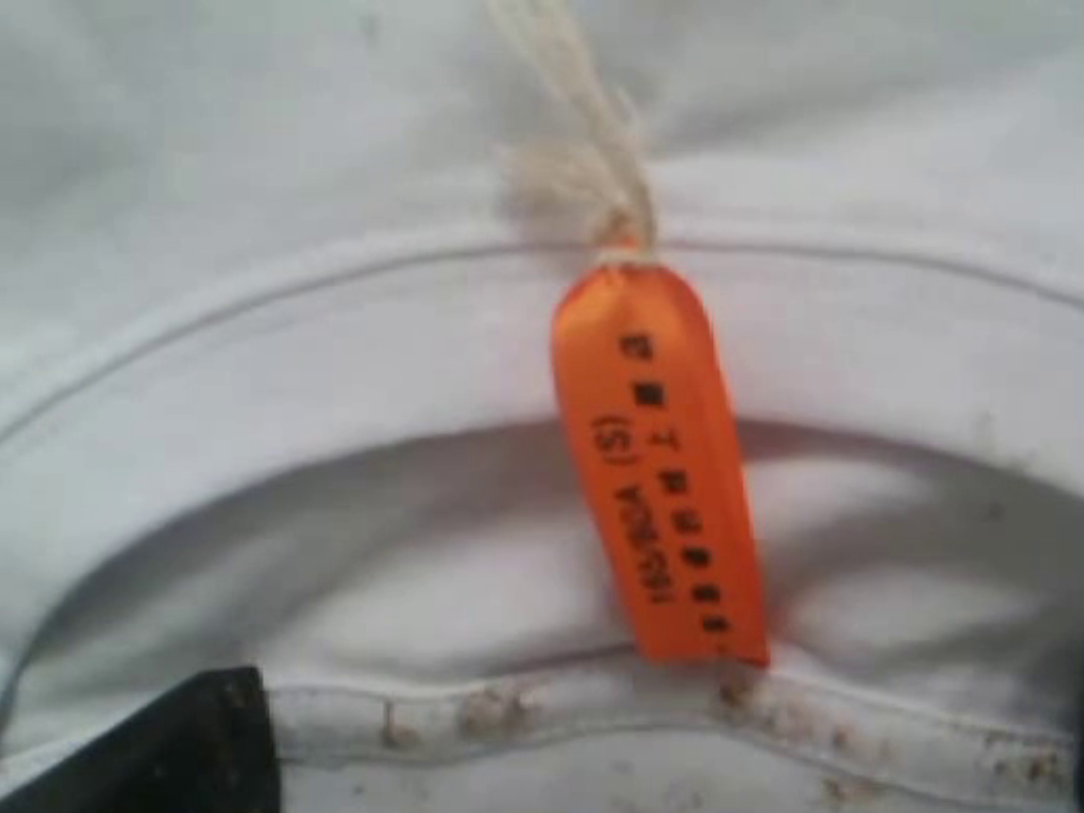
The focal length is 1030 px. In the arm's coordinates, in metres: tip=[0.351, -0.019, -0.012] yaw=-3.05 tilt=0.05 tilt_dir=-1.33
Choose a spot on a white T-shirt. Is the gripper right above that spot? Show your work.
White T-shirt: pixel (1009, 251)
Going straight down, the gripper lands at: (680, 717)
Gap right in the picture ≈ 0.032 m
Gap up in the picture ≈ 0.055 m
Picture right, in the arm's axes = (cos(yaw), sin(yaw)) = (cos(-3.05), sin(-3.05)) = (-0.996, -0.091)
Picture up, in the arm's axes = (-sin(yaw), cos(yaw)) = (0.091, -0.996)
Move = gap right × picture right + gap up × picture up = 0.032 × (-0.996, -0.091) + 0.055 × (0.091, -0.996) = (-0.027, -0.058) m
Target = tip + move = (0.351, -0.019) + (-0.027, -0.058) = (0.324, -0.077) m
Distance to move = √((-0.027)² + (-0.058)²) = 0.064 m
Lined up (within 0.02 m)? 0.064 ≥ 0.02, so no
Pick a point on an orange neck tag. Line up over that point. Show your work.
Orange neck tag: pixel (643, 401)
Going straight down, the gripper lands at: (680, 717)
Gap right in the picture ≈ -0.004 m
Gap up in the picture ≈ 0.043 m
Picture right, in the arm's axes = (cos(yaw), sin(yaw)) = (cos(-3.05), sin(-3.05)) = (-0.996, -0.091)
Picture up, in the arm's axes = (-sin(yaw), cos(yaw)) = (0.091, -0.996)
Move = gap right × picture right + gap up × picture up = -0.004 × (-0.996, -0.091) + 0.043 × (0.091, -0.996) = (0.008, -0.042) m
Target = tip + move = (0.351, -0.019) + (0.008, -0.042) = (0.359, -0.061) m
Distance to move = √(0.008² + (-0.042)²) = 0.043 m
Lined up already (within 0.02 m)? 0.043 ≥ 0.02, so no
